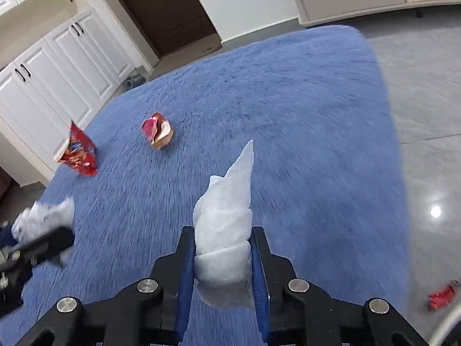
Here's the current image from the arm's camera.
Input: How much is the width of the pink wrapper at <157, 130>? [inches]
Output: Maybe 1.3 inches.
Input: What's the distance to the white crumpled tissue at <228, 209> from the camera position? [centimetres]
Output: About 10.8 centimetres from the camera.
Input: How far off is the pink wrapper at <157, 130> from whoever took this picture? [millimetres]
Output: Roughly 313 millimetres from the viewpoint.
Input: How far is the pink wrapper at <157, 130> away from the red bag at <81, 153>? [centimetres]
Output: About 16.5 centimetres, straight-line.
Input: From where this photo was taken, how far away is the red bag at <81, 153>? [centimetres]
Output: The depth is 38.3 centimetres.
